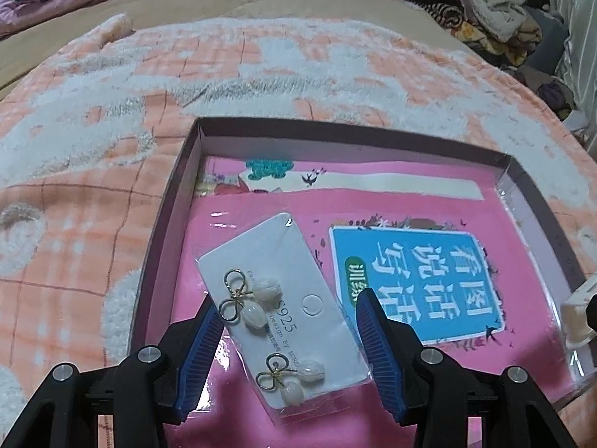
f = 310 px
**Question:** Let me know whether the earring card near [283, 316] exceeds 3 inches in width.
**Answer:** No.

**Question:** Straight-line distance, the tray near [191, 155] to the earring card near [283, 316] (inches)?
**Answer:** 5.8

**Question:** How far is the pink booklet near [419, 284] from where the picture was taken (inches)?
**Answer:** 7.1

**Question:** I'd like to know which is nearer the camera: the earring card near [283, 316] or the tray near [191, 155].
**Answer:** earring card

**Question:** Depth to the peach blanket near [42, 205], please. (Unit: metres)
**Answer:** 0.179

